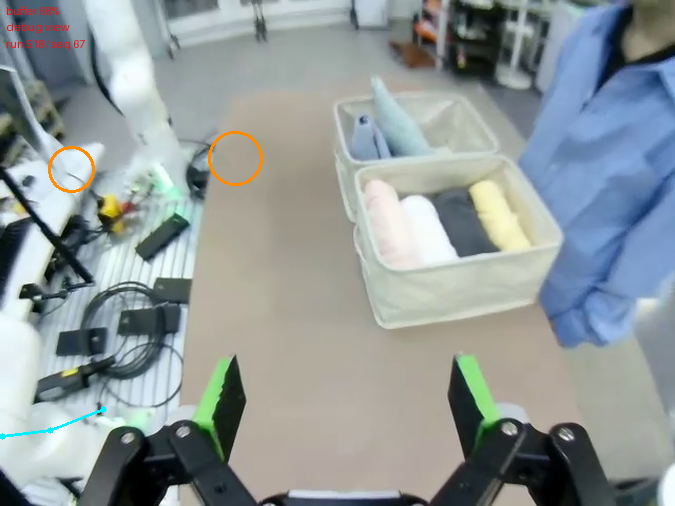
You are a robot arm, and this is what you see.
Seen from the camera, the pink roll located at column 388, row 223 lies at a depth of 57.7 cm.
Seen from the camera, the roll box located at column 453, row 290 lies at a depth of 51.8 cm.
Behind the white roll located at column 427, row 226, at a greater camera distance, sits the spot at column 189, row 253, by 29.3 cm.
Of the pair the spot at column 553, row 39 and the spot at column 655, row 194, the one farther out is the spot at column 553, row 39.
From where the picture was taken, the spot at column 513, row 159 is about 219.9 cm away.
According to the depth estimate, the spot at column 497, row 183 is 63.9 cm from the camera.
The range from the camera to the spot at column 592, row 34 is 46.8 cm.
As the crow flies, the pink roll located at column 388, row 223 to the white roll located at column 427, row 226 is 6.6 cm.
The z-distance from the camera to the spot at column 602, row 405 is 127.0 cm.
